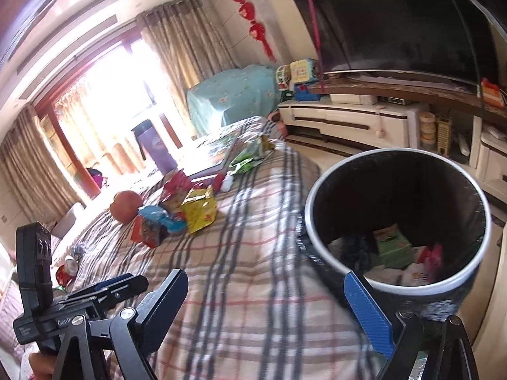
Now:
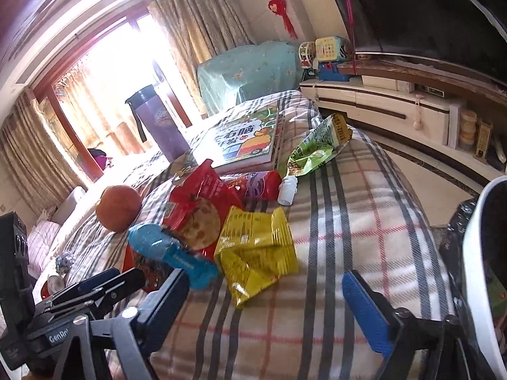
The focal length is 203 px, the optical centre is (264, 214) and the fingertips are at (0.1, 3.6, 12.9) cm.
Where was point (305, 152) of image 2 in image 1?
[240, 161]
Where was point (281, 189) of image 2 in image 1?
[223, 183]
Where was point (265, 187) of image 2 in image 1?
[214, 182]
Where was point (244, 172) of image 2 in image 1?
[206, 176]
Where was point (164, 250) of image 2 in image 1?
[159, 216]
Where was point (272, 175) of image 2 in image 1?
[218, 176]
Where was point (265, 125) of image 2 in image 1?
[224, 146]
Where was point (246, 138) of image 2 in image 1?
[212, 156]
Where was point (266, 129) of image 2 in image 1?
[224, 149]
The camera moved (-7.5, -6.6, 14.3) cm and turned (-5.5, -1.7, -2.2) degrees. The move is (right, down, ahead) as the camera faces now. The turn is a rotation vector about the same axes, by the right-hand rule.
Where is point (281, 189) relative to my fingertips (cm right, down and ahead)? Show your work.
In image 1: (223, 183)
Lens distortion: small
With the camera's turn undone = (223, 183) rotated by (5.5, 1.7, 2.2) degrees = (230, 161)
Parallax in x = 230 - 281 = -51 px
Pixels from centre = 230 - 264 = -34 px
Depth = (focal length × move right - pixels from centre × move ahead) / parallax = (203 × (-7.5) - (-34) × 14.3) / (-51) = (-1522.5 - (-486.2)) / (-51) = -1036.3 / (-51) = 20.3 cm
Right of the camera = (x - centre x) × depth / focal length = (281 - 264) × 20.3 / 203 = 1.7 cm
Down from the camera = (y - centre y) × depth / focal length = (189 - 214) × 20.3 / 203 = -2.5 cm
From the fingertips = (right, down, depth) - fingertips = (1.7, -2.5, 20.3) - (0.1, 3.6, 12.9) = (1.6, -6.1, 7.4) cm
Would closing now pinch that exact spot? no
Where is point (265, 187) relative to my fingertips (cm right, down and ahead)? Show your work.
In image 1: (214, 182)
Lens distortion: small
With the camera's turn undone = (214, 182) rotated by (5.5, 1.7, 2.2) degrees = (221, 160)
Parallax in x = 221 - 265 = -44 px
Pixels from centre = 221 - 264 = -43 px
Depth = (focal length × move right - pixels from centre × move ahead) / parallax = (203 × (-7.5) - (-43) × 14.3) / (-44) = (-1522.5 - (-614.9)) / (-44) = -907.6 / (-44) = 20.6 cm
Right of the camera = (x - centre x) × depth / focal length = (265 - 264) × 20.6 / 203 = 0.1 cm
Down from the camera = (y - centre y) × depth / focal length = (187 - 214) × 20.6 / 203 = -2.7 cm
From the fingertips = (right, down, depth) - fingertips = (0.1, -2.7, 20.6) - (0.1, 3.6, 12.9) = (0.0, -6.3, 7.7) cm
Would closing now pinch that exact spot? no
